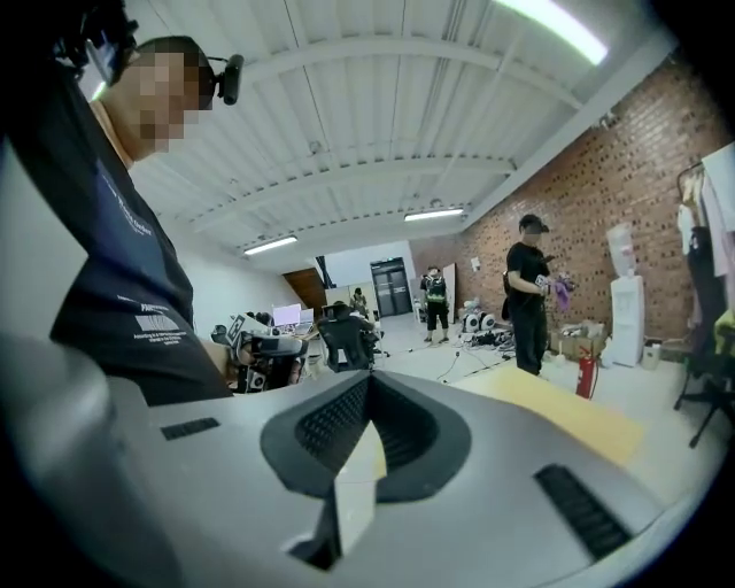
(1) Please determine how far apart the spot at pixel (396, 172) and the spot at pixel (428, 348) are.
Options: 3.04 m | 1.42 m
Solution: 3.04 m
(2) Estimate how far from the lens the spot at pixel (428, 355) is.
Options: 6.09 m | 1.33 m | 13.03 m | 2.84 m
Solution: 2.84 m
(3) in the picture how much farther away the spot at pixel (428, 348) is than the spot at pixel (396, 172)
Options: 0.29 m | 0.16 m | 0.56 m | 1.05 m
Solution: 1.05 m
